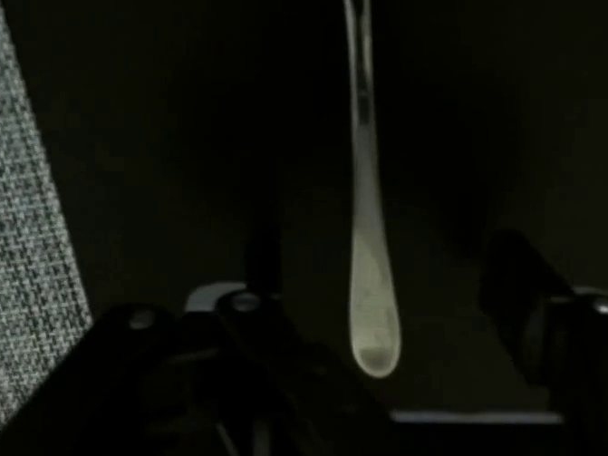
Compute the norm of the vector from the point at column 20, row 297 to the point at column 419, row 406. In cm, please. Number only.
11.9
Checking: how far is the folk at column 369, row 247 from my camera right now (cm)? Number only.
17.7
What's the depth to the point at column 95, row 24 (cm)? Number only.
14.9
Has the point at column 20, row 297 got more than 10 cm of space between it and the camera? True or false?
True
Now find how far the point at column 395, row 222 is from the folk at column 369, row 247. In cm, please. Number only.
1.0
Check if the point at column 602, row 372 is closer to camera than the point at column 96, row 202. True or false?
True
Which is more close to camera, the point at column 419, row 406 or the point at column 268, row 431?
point at column 268, row 431
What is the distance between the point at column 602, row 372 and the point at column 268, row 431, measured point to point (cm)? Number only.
5.0
